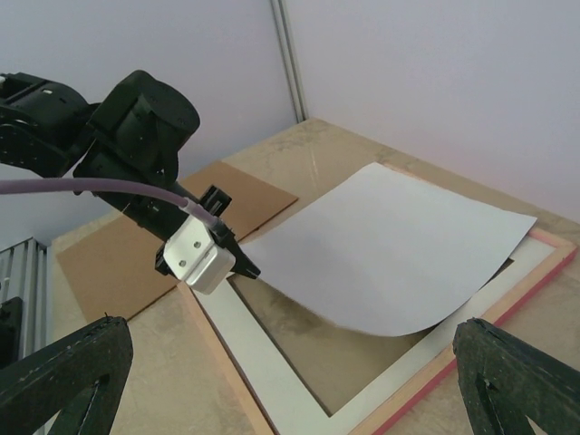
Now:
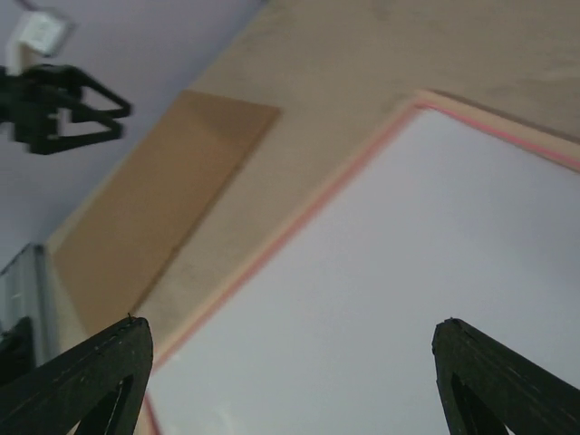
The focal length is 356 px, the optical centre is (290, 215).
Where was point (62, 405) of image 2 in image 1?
on the gripper
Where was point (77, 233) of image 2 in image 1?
[90, 241]
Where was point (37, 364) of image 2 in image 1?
[22, 340]
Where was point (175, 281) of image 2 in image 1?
[185, 297]
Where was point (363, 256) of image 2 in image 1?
[344, 308]
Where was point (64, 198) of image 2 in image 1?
[82, 210]
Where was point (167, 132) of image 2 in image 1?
[196, 187]
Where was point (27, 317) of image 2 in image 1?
[19, 298]
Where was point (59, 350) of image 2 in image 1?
[51, 331]
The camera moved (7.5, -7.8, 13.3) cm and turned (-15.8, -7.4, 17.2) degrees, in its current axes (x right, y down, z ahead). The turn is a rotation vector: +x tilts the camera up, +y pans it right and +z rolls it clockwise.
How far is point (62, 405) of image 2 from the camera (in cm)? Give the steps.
Match in image 1: it moves with the camera, so can't triangulate
Estimated depth ≈ 6.5 cm
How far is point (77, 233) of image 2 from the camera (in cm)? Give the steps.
Match in image 1: (90, 241)
Lens distortion: small
Without the rotation = (90, 241) rotated by (15.8, 7.4, -17.2) degrees = (148, 193)
Parallax in x = 148 − 77 = 71 px
Pixels from centre = 148 − 290 = -142 px
Depth = (focal length × move right − pixels from centre × move ahead) ÷ parallax = (356 × 7.5 − (-142) × 13.3) ÷ 71 = (2670 − (-1888.6)) ÷ 71 = 4558.6 ÷ 71 = 64.2 cm
